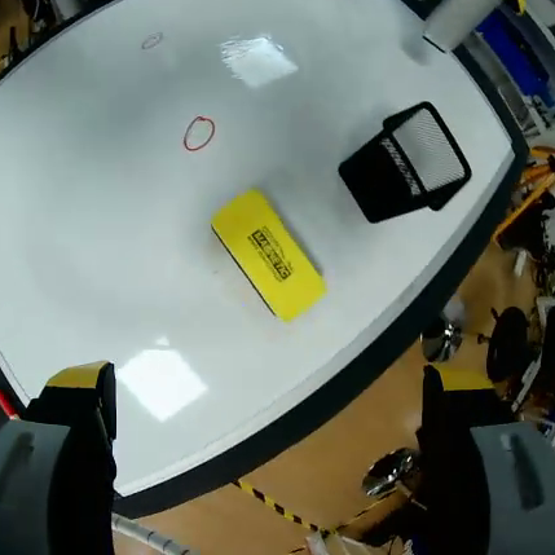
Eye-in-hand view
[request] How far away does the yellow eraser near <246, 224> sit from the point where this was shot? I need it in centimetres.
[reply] 22.1 cm
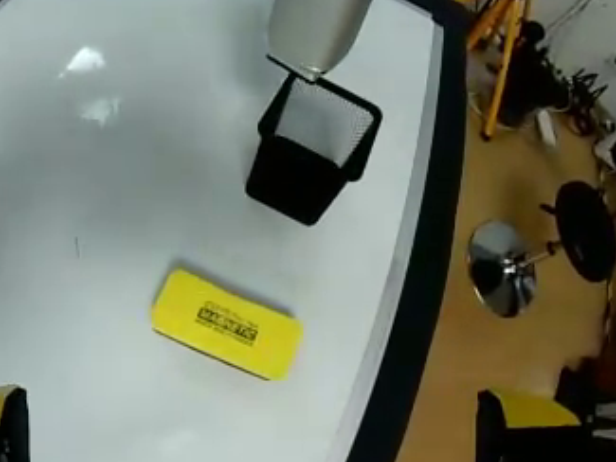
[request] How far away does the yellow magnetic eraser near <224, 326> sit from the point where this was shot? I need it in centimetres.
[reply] 28.3 cm
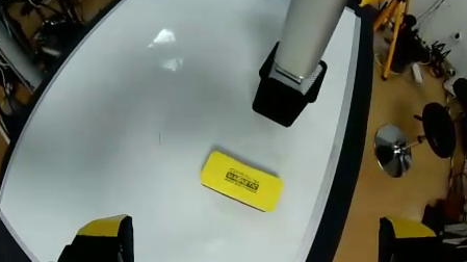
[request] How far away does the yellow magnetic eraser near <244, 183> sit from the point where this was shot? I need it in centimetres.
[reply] 28.4 cm
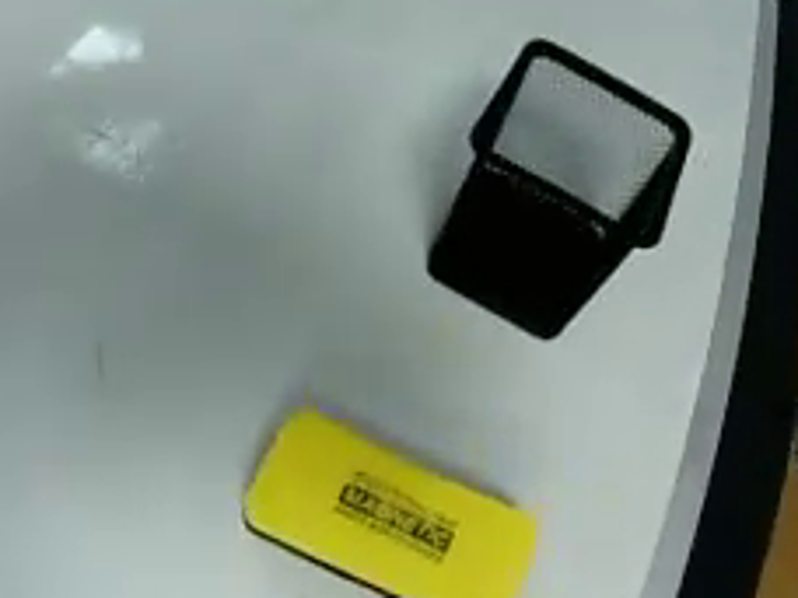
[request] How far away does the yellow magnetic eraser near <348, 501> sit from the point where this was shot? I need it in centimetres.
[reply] 27.2 cm
